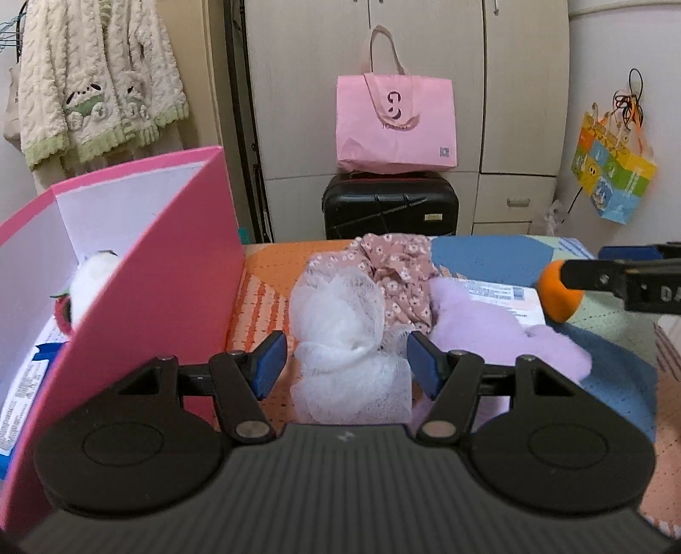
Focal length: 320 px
the surface at [338, 316] camera depth (centimetres) ... 14.0
estimated depth of the surface at [537, 246] (centimetres) ... 29.2
nearer of the surface at [211, 378] and the surface at [307, 134] ... surface at [211, 378]
depth of the surface at [314, 301] (centimetres) ... 14.7
the surface at [599, 344] depth estimate (centimetres) ... 17.3
lens-to-surface at [531, 250] distance (centimetres) ... 28.6
